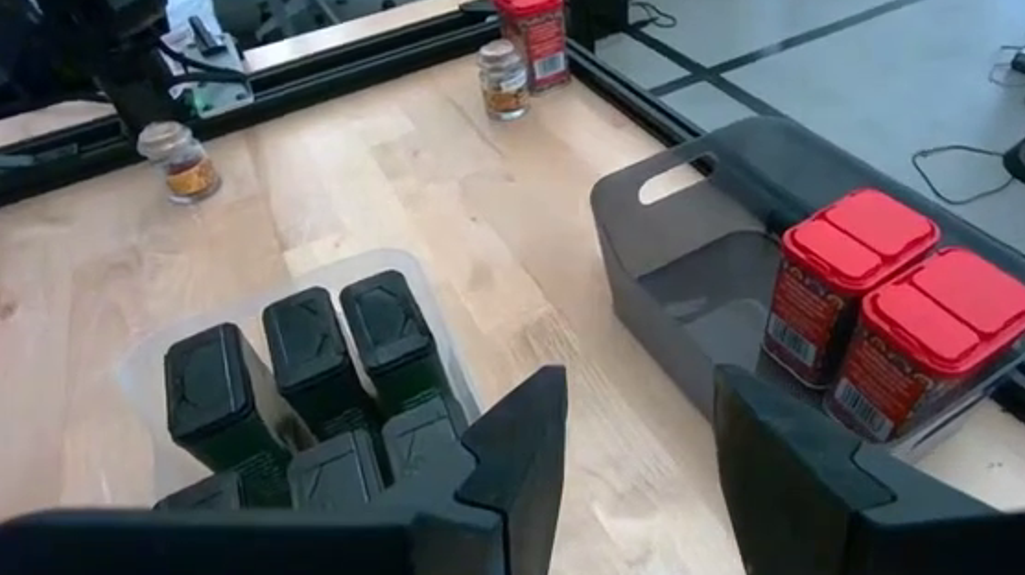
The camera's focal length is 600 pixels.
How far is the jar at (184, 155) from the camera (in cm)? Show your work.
Real size ≈ 3.6 cm
Edges: (161, 171), (201, 145)
Apparent size = sqrt((201 - 161)^2 + (171 - 145)^2) = 48 px
Depth = focal length * real size / apparent size = 600 * 3.6 / 48 = 45.0 cm
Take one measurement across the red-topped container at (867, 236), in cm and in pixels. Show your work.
Real size ≈ 10.0 cm
Edges: (770, 355), (889, 200)
Apparent size = sqrt((889 - 770)^2 + (355 - 200)^2) = 195 px
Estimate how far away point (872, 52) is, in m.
2.381
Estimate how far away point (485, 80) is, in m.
0.517
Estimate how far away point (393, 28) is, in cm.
65.3
